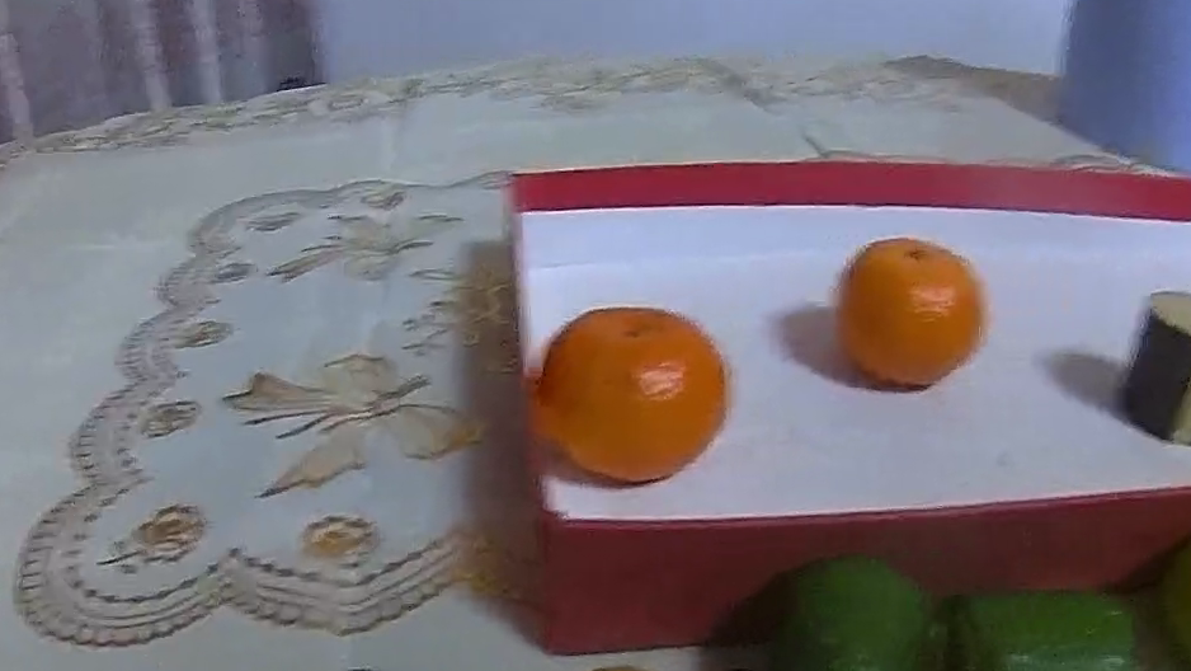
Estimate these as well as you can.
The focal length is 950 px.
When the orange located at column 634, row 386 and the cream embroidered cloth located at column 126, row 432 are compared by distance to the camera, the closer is the orange.
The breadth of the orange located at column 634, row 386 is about 0.04m.
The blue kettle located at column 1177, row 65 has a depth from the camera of 0.43m.
